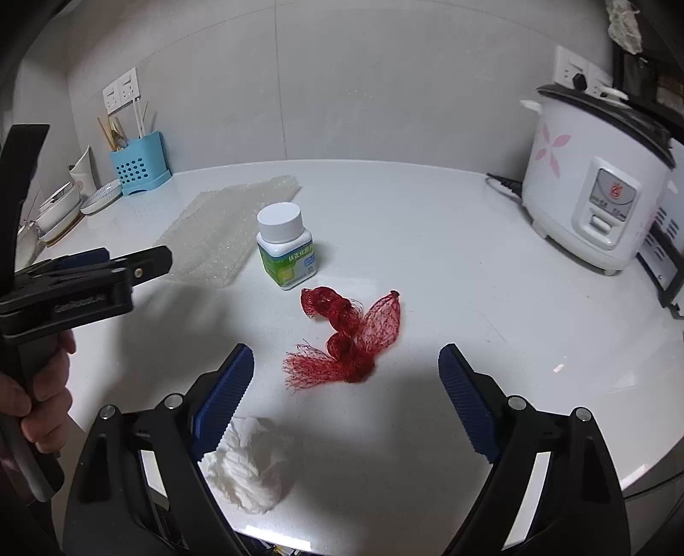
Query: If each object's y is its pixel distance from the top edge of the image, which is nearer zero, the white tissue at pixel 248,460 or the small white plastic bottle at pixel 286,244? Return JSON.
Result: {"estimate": "the small white plastic bottle"}
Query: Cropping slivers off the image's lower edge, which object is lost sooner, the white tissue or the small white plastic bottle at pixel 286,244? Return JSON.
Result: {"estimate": "the white tissue"}
